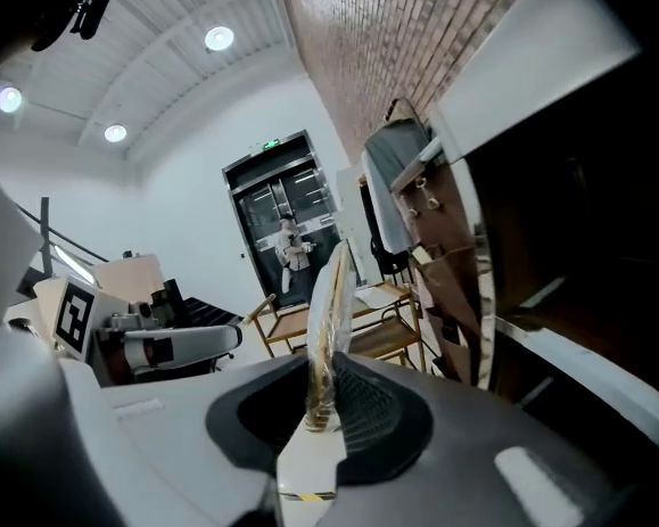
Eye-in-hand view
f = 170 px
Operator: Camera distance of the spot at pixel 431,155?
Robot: 229 millimetres
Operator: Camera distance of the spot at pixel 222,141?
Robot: 2885 millimetres
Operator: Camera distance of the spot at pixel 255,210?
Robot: 3305 millimetres
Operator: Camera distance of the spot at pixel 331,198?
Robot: 3112 millimetres
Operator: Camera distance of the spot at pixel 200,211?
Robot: 3134 millimetres
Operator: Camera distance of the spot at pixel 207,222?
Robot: 3175 millimetres
